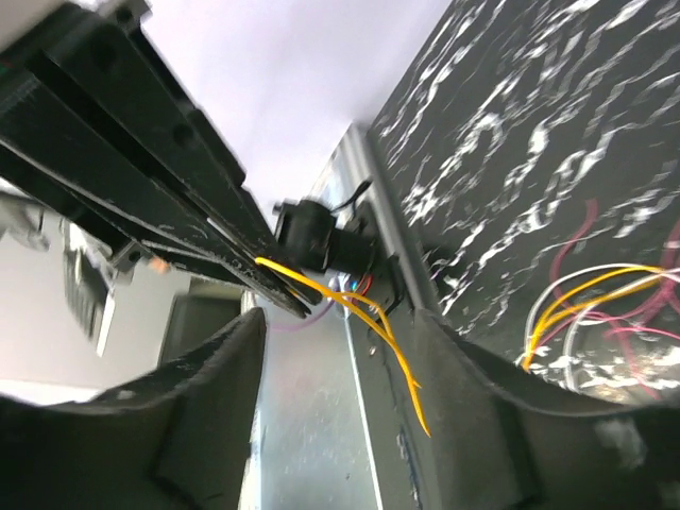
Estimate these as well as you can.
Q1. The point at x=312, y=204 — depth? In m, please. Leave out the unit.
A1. 0.505

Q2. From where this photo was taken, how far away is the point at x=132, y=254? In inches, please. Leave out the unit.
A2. 7.7

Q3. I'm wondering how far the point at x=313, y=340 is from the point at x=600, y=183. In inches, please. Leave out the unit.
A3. 18.8

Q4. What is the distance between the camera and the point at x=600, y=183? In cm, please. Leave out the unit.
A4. 32.1

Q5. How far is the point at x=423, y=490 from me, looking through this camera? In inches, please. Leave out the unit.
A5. 15.5

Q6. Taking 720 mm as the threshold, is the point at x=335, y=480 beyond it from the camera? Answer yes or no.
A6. No

